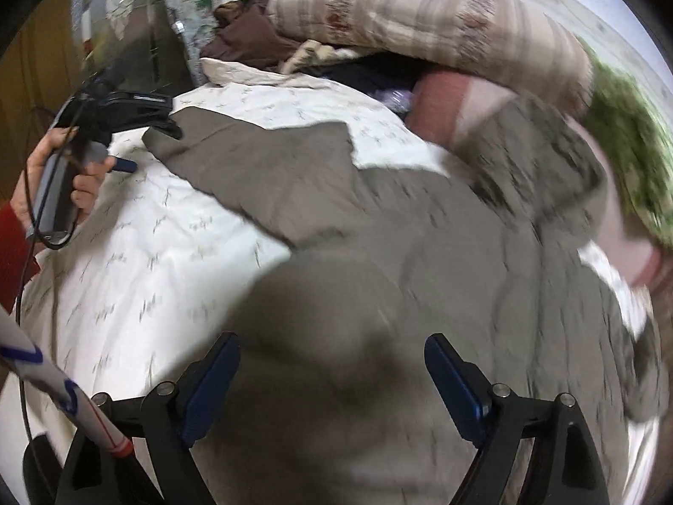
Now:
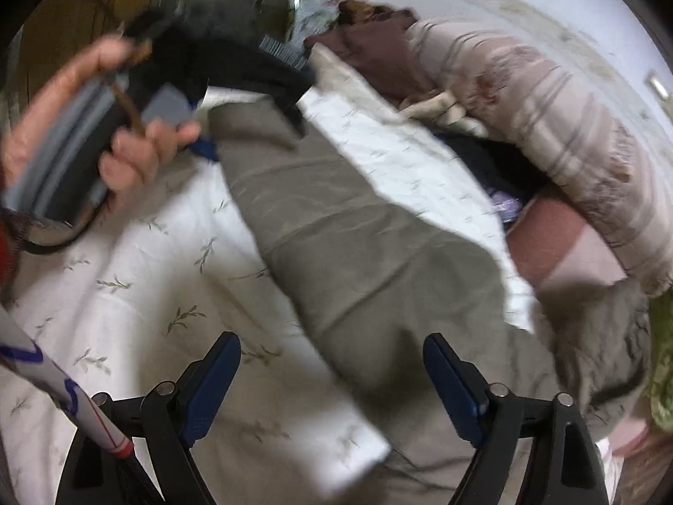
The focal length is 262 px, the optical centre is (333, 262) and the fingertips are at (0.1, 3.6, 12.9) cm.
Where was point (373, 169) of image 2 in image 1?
[267, 118]
